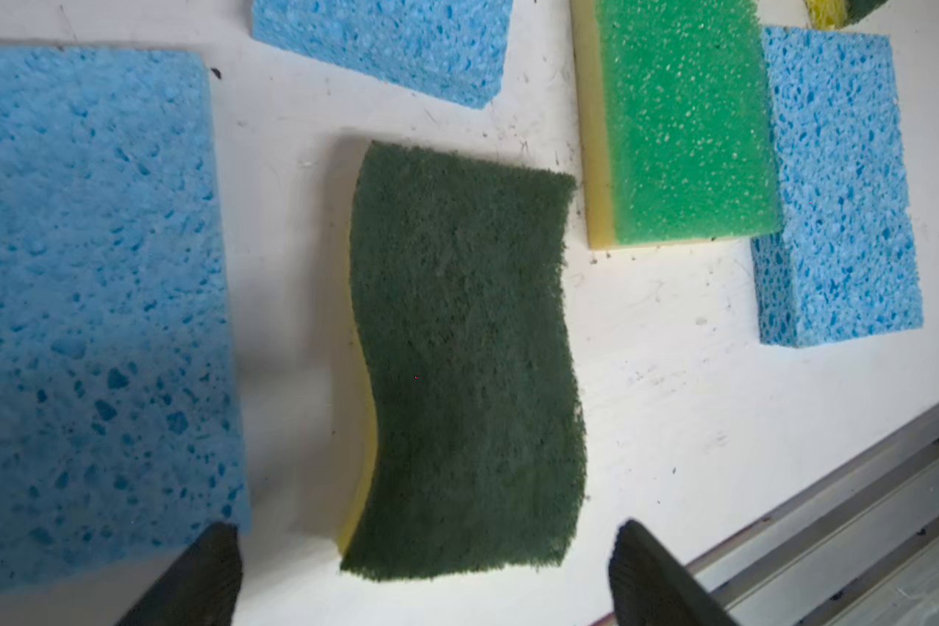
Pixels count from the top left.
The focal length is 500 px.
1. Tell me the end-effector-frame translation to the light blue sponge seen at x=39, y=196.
left by 91 millimetres, up by 47 millimetres, forward by 54 millimetres
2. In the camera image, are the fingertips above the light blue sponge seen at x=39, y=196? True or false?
false
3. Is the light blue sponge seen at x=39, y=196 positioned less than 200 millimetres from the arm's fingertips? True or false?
true
